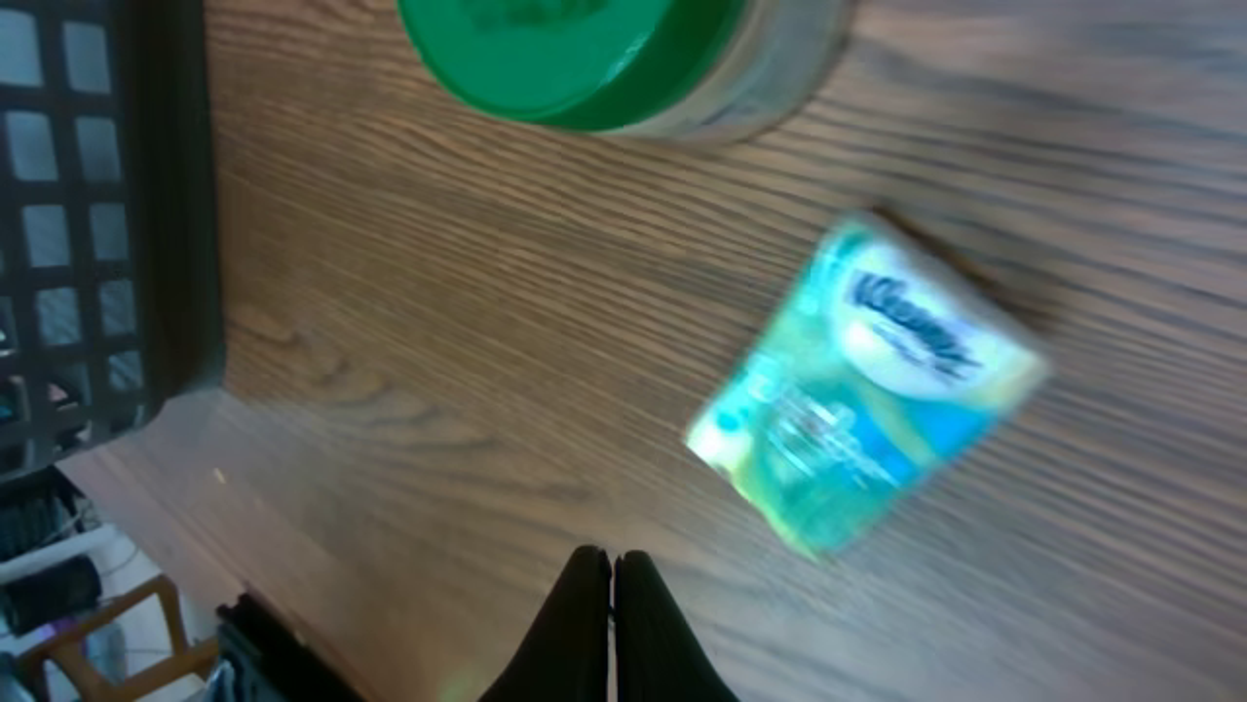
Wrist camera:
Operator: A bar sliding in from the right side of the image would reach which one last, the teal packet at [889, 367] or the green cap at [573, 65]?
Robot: the green cap
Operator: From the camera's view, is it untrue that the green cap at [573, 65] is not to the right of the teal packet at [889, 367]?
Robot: no
